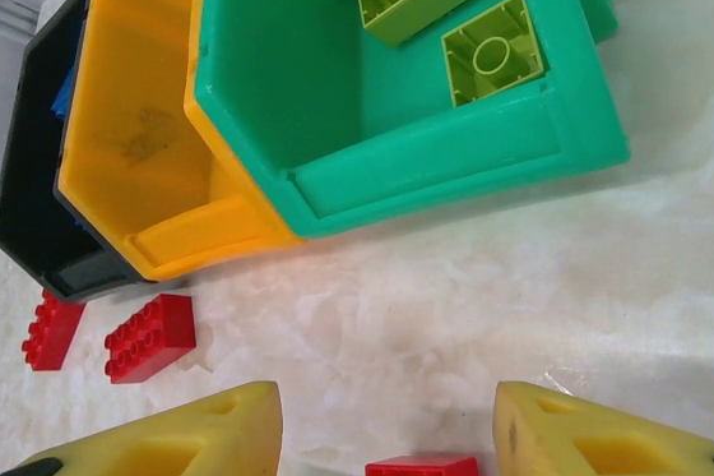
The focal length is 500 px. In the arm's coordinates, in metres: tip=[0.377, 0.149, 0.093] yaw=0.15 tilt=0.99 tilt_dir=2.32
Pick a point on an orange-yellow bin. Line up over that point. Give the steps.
Orange-yellow bin: at (176, 179)
Going straight down, the gripper lands at: (560, 394)
Offset right in the image: about -0.195 m
Offset up in the image: about 0.112 m
Image right, in the arm's axes = (cos(yaw), sin(yaw)) = (cos(0.15), sin(0.15)) = (0.989, 0.149)
Image up, in the arm's axes = (-sin(yaw), cos(yaw)) = (-0.149, 0.989)
Move = offset right * image right + offset up * image up = -0.195 * (0.989, 0.149) + 0.112 * (-0.149, 0.989) = (-0.210, 0.082) m
New position = tip + move = (0.377, 0.149) + (-0.210, 0.082) = (0.167, 0.231) m
Distance to move = sqrt((-0.210)^2 + 0.082^2) = 0.225 m
Lined up before moving (within 0.02 m)? 0.225 >= 0.02, so no
